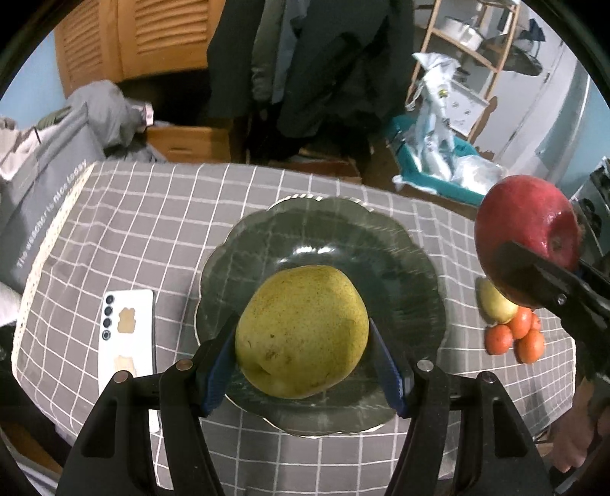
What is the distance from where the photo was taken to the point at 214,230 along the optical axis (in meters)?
0.276

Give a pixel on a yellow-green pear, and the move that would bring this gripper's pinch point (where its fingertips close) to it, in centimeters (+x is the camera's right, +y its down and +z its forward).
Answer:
[301, 330], offset (-0.1, -0.8, -4.7)

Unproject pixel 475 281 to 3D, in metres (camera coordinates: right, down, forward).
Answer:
(0.276, 0.038, 0.300)

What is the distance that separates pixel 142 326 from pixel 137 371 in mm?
50

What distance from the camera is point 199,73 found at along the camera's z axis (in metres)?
0.515

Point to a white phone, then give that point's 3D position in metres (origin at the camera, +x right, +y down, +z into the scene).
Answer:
(127, 343), at (-0.185, 0.090, 0.183)

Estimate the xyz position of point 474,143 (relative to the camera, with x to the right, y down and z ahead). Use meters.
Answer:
(1.327, -0.884, 1.297)

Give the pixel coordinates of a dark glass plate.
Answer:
[343, 244]

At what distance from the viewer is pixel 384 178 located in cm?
55.3

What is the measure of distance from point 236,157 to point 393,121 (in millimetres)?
510

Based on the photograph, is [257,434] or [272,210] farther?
[272,210]

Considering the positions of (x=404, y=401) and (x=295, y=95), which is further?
(x=295, y=95)

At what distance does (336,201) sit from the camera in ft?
0.842

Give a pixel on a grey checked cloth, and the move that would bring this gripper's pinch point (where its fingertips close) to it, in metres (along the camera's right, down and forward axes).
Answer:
(152, 229), offset (-0.200, -0.072, 0.131)

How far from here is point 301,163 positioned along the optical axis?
2.317 feet

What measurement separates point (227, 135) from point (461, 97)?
29.74 inches

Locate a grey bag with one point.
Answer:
[42, 198]

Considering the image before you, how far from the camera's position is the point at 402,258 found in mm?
239

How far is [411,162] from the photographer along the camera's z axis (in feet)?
1.489

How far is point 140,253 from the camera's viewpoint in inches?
9.64

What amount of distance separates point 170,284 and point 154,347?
0.249ft

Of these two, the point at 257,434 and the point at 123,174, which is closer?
the point at 257,434
